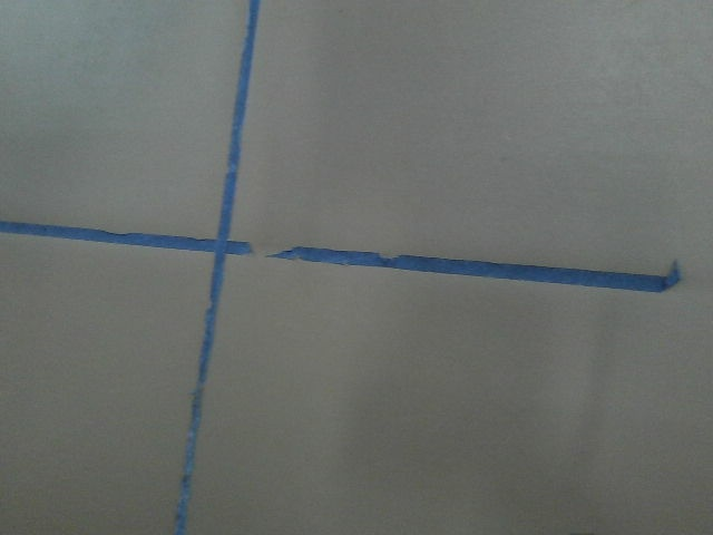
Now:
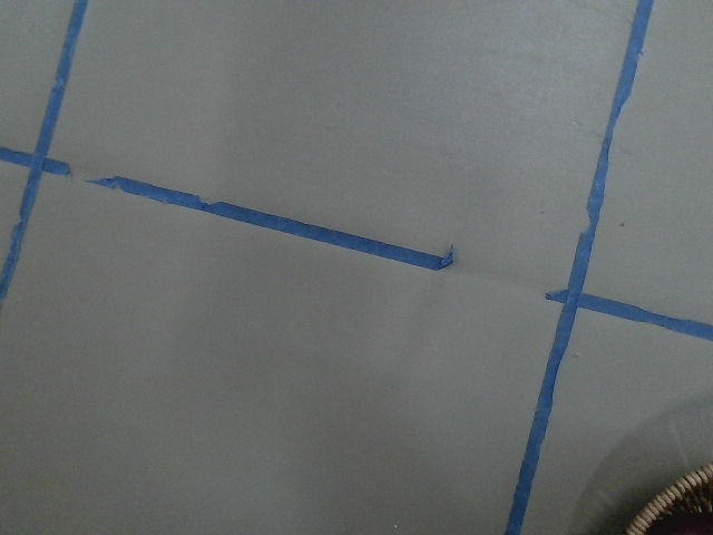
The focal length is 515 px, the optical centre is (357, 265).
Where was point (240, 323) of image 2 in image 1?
[442, 380]
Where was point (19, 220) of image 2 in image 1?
[210, 304]
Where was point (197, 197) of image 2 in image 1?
[377, 254]
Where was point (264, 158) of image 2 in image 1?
[440, 203]
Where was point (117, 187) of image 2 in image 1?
[297, 258]
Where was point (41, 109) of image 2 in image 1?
[218, 196]
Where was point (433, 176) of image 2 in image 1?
[636, 188]
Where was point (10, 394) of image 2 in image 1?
[221, 477]
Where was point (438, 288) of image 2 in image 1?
[668, 312]
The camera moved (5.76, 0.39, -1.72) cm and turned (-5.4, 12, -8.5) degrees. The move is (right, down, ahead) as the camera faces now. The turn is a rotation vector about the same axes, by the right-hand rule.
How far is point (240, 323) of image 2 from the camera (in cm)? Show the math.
Match in image 1: (442, 380)
Lens distortion: small
Without the rotation = (442, 380) rotated by (5.4, -12, 8.5) degrees = (319, 332)
Parallax in x = 319 − 240 = 79 px
Pixels from centre = 319 − 357 = -38 px
Depth = (focal length × move right − pixels from centre × move ahead) ÷ parallax = (515 × 5.76 − (-38) × (-1.72)) ÷ 79 = (2966.4 − 65.36) ÷ 79 = 2901.04 ÷ 79 = 36.7 cm
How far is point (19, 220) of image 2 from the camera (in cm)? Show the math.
Match in image 1: (210, 304)
Lens distortion: small
Without the rotation = (210, 304) rotated by (5.4, -12, 8.5) degrees = (84, 224)
Parallax in x = 84 − 19 = 65 px
Pixels from centre = 84 − 357 = -273 px
Depth = (focal length × move right − pixels from centre × move ahead) ÷ parallax = (515 × 5.76 − (-273) × (-1.72)) ÷ 65 = (2966.4 − 469.56) ÷ 65 = 2496.84 ÷ 65 = 38.4 cm
